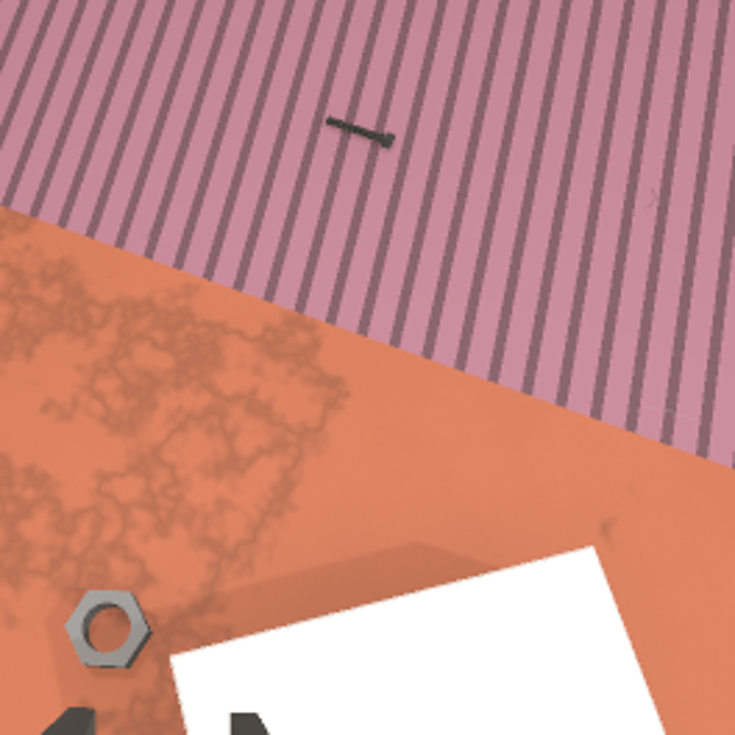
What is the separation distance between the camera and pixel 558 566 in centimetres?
22.0

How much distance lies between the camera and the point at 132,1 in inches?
12.93

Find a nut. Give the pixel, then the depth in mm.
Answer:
[84, 619], 244 mm

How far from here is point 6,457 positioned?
0.875 feet

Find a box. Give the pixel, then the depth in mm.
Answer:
[427, 694], 208 mm

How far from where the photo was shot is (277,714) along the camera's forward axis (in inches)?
7.98

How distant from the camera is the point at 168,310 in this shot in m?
0.288

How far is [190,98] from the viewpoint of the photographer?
316 mm

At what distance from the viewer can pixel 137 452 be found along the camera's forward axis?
0.271 m

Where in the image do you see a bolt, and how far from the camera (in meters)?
(363, 132), 0.312 meters
